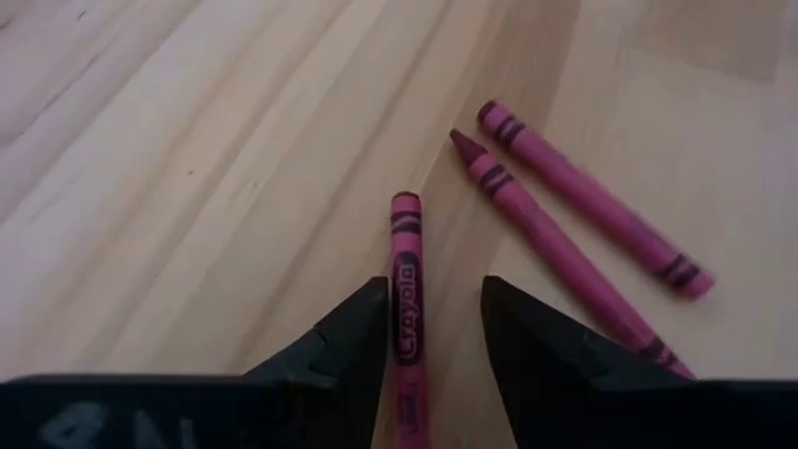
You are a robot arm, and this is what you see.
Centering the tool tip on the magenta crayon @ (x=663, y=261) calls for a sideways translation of 2.1 in right.
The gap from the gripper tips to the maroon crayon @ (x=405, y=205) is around 1.1 in.
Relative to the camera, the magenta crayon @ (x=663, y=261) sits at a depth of 3.8 in.
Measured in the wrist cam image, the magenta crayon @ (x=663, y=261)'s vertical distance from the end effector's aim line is 0.6 in up.
